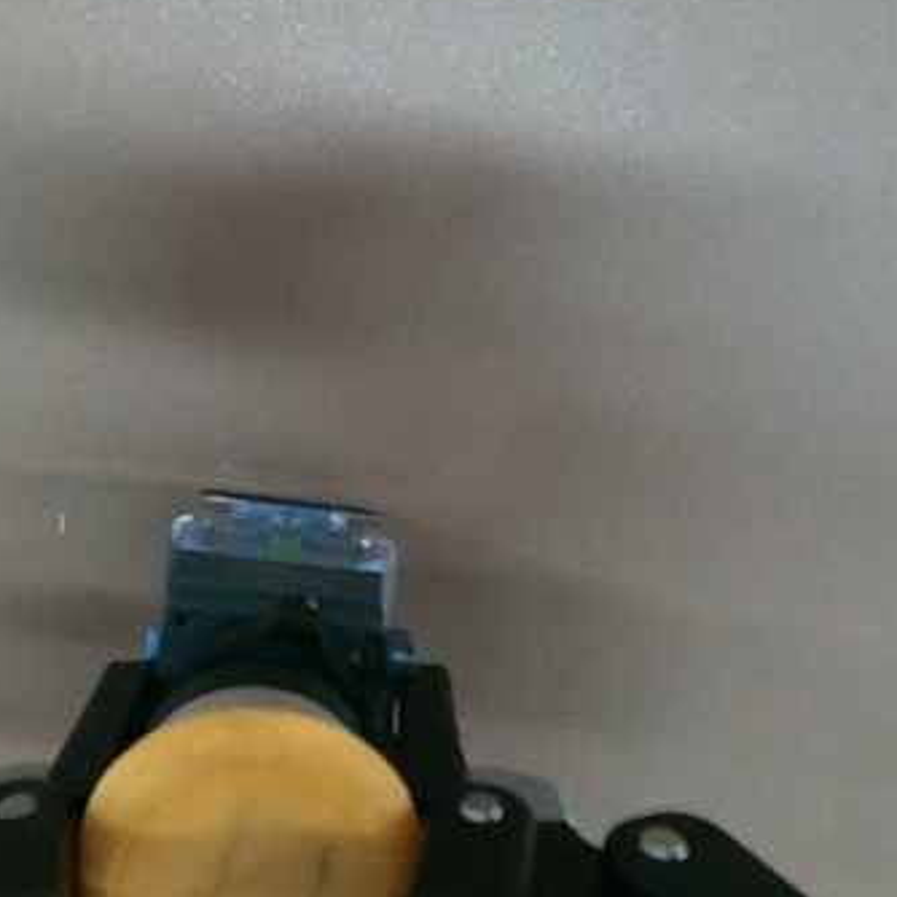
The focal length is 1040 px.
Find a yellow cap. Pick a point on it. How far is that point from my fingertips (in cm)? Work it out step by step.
Where the fingertips would meet: at (282, 729), depth: about 16.4 cm
Yellow cap: at (251, 836), depth: about 11.3 cm
Ahead = object depth - fingertip depth = 11.3 - 16.4 = -5.1 cm
Right of the fingertips: about 0.0 cm
Down from the fingertips: about -0.7 cm
Distance = sqrt(ahead^2 + right^2 + down^2) = sqrt((-5.1)^2 + 0.0^2 + (-0.7)^2) = 5.1 cm
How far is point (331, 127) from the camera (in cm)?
17.1
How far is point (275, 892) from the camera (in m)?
0.113
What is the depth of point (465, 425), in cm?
18.1
